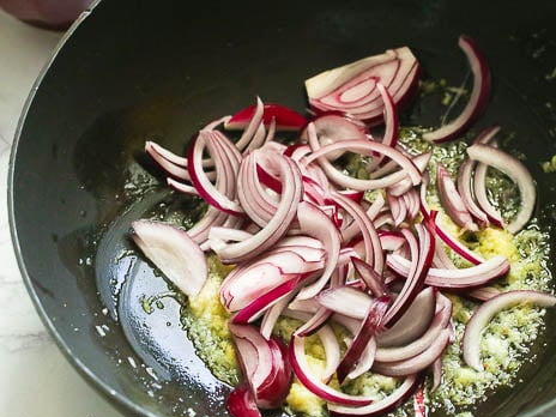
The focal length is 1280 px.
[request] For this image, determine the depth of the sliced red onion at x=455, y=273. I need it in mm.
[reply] 564 millimeters
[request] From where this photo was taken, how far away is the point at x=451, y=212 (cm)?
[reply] 59.4 centimeters
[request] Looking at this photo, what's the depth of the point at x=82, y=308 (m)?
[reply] 0.545 meters
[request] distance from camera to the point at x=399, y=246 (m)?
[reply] 0.574 meters
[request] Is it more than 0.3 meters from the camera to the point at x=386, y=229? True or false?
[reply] true
